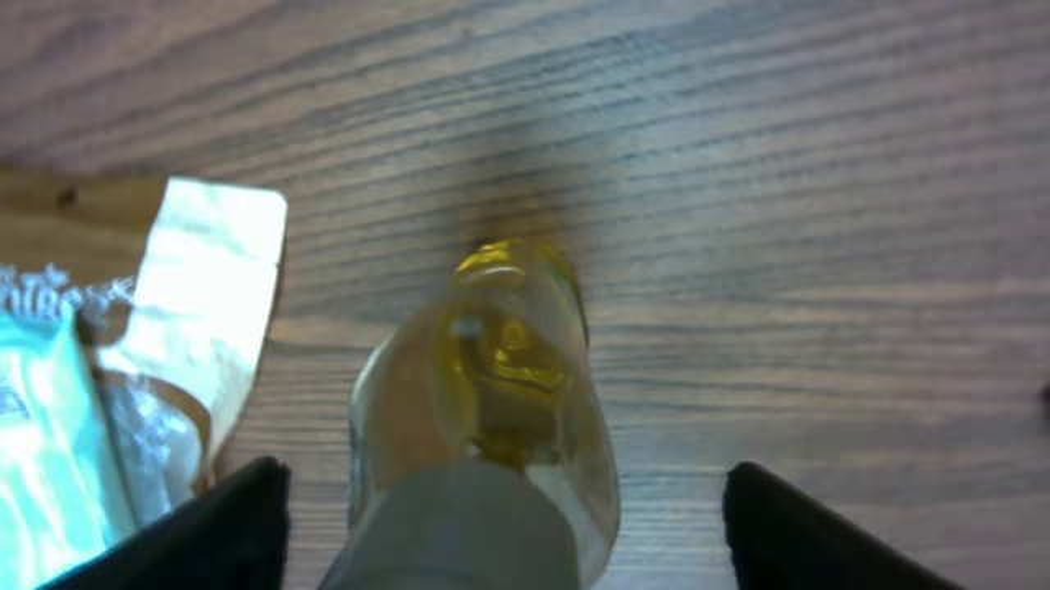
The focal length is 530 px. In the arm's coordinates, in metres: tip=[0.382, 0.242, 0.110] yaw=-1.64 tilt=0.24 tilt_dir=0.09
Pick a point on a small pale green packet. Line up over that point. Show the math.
Small pale green packet: pixel (68, 518)
Going straight down, the gripper lands at: (533, 325)
Error right in the picture ≈ -0.161 m
Error up in the picture ≈ -0.061 m
Picture right, in the arm's axes = (cos(yaw), sin(yaw)) = (cos(-1.64), sin(-1.64)) = (-0.069, -0.998)
Picture up, in the arm's axes = (-sin(yaw), cos(yaw)) = (0.998, -0.069)
Move = error right · picture right + error up · picture up = -0.161 · (-0.069, -0.998) + (-0.061) · (0.998, -0.069) = (-0.050, 0.165) m
New position = tip + move = (0.382, 0.242) + (-0.050, 0.165) = (0.332, 0.407) m
Length of the move = √((-0.050)² + 0.165²) = 0.172 m
Lined up before the move (within 0.02 m)? 0.172 ≥ 0.02, so no
